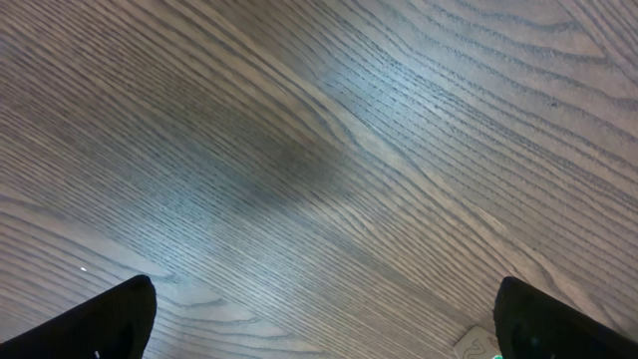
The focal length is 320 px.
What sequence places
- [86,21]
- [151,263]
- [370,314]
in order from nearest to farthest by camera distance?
1. [86,21]
2. [151,263]
3. [370,314]

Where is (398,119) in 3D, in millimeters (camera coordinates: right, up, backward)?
(49, 39, -204)

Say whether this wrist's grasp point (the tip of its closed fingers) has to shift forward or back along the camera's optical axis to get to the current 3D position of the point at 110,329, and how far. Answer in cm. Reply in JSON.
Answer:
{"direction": "back", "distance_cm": 2.4}

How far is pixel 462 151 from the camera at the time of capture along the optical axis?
214 millimetres

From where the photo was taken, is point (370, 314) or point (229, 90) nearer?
point (229, 90)

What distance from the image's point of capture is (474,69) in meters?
0.20

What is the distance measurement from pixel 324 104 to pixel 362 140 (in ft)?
0.11

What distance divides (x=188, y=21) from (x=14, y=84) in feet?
0.35

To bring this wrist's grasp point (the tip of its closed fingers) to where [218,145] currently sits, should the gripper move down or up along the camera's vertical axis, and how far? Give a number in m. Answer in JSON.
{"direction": "up", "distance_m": 0.056}

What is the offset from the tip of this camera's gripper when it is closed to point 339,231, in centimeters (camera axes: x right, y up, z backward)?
(1.4, -0.2, -13.1)

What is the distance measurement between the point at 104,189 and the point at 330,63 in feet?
0.54

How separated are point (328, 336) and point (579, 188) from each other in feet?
0.71

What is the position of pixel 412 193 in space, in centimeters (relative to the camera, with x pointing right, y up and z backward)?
(6.2, -0.9, -22.1)

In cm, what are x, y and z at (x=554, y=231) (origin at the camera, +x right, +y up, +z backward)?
(17.4, -3.8, -23.9)

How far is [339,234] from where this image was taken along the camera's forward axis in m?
0.23

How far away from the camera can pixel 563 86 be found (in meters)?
0.20

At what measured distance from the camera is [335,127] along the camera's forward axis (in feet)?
0.67

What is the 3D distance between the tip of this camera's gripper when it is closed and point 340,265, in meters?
0.14

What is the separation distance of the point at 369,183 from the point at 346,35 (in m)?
0.09

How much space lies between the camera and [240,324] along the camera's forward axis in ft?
0.81

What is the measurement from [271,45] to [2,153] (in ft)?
0.57

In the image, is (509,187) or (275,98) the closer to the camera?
(275,98)

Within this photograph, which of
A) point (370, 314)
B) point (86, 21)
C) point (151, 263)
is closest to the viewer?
point (86, 21)

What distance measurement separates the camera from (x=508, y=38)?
193mm

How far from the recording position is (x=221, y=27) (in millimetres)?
180

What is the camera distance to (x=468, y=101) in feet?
0.67

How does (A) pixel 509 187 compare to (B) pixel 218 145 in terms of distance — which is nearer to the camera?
(B) pixel 218 145
